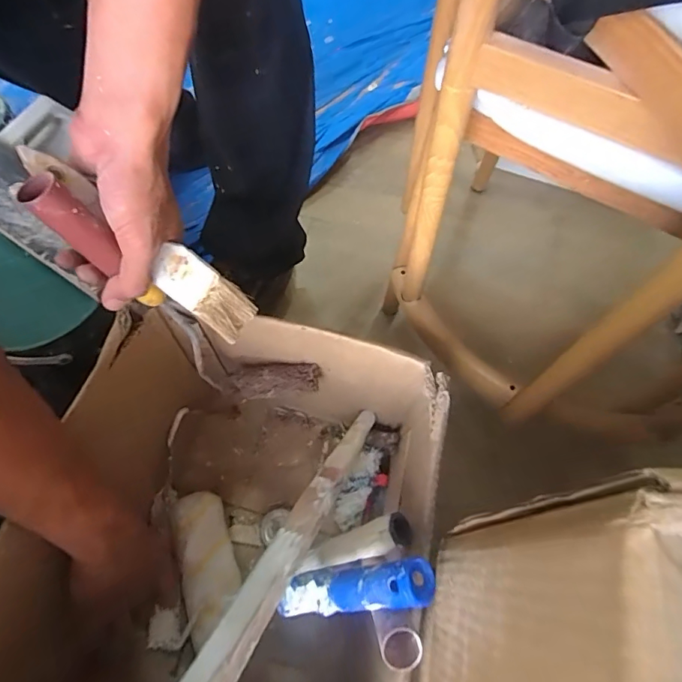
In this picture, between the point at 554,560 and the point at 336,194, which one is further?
the point at 336,194

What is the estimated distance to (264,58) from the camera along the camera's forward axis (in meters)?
0.368

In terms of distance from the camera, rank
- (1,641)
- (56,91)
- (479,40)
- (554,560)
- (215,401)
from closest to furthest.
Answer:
(554,560), (479,40), (1,641), (56,91), (215,401)

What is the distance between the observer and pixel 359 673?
0.519m

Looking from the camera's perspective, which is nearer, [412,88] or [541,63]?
[541,63]

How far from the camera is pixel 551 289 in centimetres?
76.3

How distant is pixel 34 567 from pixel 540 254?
2.608ft

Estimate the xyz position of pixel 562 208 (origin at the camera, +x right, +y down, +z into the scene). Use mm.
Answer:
(395, -237, 811)

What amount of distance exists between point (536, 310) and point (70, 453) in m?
0.674

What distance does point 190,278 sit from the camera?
341 mm

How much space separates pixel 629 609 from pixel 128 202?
304 millimetres

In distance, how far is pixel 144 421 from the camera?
0.495 metres

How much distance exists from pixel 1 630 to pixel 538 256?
32.43 inches

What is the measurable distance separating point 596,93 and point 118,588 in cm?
51.5

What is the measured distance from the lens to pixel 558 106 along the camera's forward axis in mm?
278

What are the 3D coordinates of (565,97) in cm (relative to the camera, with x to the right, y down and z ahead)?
(13.6, -14.8, 27.3)

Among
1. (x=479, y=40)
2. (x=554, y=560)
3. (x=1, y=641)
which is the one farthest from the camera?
(x=1, y=641)

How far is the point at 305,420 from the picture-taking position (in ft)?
2.081

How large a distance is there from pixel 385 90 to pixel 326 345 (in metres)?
0.757

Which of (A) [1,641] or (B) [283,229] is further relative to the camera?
(B) [283,229]

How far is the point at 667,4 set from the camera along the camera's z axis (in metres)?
0.216

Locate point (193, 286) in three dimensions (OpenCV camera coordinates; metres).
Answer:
(-0.112, -0.042, 0.343)

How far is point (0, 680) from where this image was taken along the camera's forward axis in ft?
1.155
